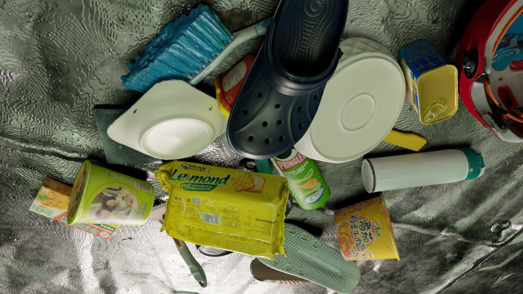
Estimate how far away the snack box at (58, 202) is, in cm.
71.3
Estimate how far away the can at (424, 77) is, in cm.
57.0
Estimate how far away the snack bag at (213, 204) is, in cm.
66.9
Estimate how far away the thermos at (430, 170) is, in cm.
72.3
